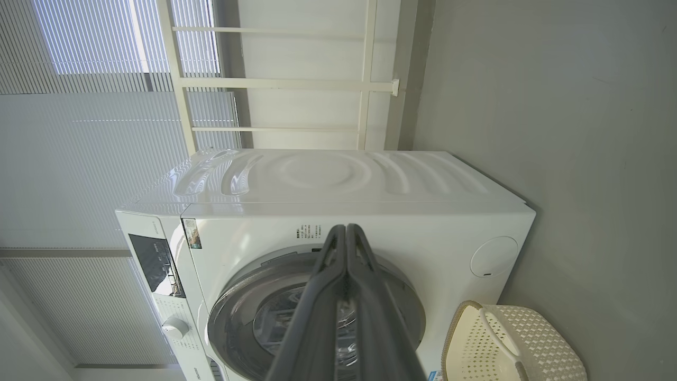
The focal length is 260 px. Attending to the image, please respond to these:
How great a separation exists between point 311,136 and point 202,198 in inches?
32.84

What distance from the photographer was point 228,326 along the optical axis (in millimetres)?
503

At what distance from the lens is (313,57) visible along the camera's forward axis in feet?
3.692

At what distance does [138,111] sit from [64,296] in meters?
1.274

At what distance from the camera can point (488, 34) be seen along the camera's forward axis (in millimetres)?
684

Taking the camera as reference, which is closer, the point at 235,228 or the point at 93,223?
the point at 235,228

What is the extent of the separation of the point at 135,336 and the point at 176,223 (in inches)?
71.40

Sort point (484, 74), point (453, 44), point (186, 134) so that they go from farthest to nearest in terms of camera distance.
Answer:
1. point (186, 134)
2. point (453, 44)
3. point (484, 74)

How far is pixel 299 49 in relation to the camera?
3.635 feet

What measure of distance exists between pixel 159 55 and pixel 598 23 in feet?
4.335

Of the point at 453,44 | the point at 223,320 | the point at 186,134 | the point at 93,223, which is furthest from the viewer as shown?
the point at 93,223

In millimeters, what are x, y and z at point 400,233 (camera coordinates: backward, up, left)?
(-499, -83, -118)

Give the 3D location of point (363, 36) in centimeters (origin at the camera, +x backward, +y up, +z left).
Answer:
(-110.0, 65.9, -10.3)

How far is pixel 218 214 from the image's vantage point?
1.501ft

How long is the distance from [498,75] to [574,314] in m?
0.555

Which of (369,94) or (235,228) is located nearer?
(235,228)

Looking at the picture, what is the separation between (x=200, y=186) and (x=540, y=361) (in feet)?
2.169

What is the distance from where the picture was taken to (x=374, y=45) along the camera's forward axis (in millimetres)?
1125

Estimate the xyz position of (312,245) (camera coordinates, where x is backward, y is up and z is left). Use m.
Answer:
(-0.480, -0.103, 0.049)

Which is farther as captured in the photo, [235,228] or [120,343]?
[120,343]

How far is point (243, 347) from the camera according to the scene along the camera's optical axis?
1.748ft

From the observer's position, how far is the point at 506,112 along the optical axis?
629 mm

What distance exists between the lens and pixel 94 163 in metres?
1.146
